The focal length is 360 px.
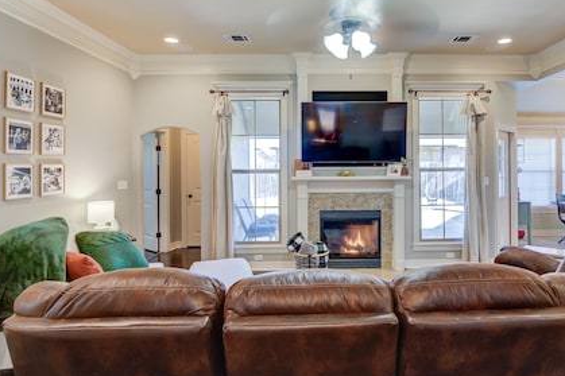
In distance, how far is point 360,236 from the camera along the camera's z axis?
4.85m

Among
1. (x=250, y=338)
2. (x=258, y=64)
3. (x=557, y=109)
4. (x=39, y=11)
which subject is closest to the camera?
(x=250, y=338)

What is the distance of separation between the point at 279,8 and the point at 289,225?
9.02ft

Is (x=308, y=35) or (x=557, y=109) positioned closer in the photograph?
(x=308, y=35)

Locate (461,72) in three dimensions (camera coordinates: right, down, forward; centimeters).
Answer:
(246, -158, 447)

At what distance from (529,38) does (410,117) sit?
164 cm

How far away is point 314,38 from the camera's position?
13.1ft

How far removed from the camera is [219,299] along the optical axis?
1.38 m

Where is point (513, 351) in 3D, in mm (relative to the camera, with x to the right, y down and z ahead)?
(826, 581, 1215)

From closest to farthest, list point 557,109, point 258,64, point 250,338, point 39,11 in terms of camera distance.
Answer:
1. point 250,338
2. point 39,11
3. point 258,64
4. point 557,109

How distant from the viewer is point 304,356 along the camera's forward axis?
127 cm

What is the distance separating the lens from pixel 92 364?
1352mm

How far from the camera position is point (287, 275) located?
1412 millimetres

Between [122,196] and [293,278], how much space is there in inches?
161

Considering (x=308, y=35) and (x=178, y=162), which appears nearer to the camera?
(x=308, y=35)

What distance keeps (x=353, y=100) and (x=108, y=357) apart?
13.3ft

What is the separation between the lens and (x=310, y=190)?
4774 millimetres

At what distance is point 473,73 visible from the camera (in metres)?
4.46

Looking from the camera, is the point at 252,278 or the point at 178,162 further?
the point at 178,162

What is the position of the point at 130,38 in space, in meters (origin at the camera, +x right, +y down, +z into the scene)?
(-1.73, -1.75, 4.27)

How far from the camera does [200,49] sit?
457 cm

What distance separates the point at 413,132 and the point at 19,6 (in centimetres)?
427

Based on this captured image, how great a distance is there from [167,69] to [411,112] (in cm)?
334
